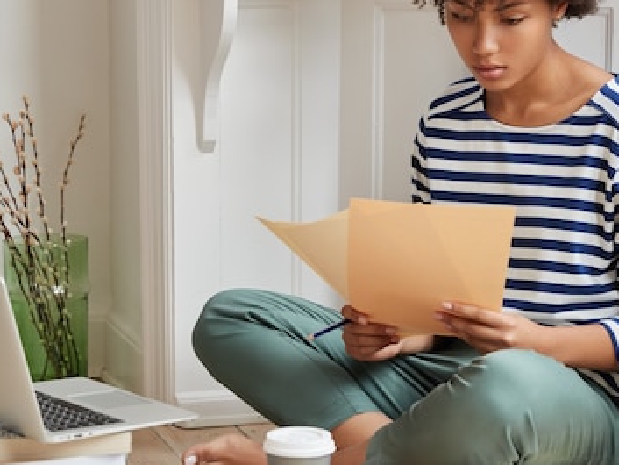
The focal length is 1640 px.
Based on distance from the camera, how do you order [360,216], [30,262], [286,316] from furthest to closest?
[30,262] → [286,316] → [360,216]

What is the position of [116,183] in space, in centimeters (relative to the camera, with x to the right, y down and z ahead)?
(-36, -9, 303)

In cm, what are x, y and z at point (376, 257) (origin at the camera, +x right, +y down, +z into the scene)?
(8, 3, 201)

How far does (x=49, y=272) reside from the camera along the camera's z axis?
284 cm

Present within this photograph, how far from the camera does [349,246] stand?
202 cm

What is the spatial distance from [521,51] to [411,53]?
0.56 meters

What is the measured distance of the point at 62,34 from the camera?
301 cm

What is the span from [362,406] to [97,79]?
1052 millimetres

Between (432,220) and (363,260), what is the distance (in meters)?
0.13

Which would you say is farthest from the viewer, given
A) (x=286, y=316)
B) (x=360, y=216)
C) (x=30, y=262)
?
(x=30, y=262)

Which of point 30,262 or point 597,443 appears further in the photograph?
point 30,262

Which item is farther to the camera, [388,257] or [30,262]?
[30,262]

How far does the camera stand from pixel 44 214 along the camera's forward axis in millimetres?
2923

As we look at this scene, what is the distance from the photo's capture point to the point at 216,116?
2654 mm

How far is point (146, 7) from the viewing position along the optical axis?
272cm

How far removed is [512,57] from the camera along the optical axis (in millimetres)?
2152

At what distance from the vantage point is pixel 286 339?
2336 mm

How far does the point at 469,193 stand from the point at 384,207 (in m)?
0.35

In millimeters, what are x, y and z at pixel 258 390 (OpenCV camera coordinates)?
(-72, 225, 2326)

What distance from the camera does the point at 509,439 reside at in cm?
202

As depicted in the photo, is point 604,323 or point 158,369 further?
point 158,369

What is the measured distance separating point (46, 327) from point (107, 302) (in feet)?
0.91

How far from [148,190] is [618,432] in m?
0.98
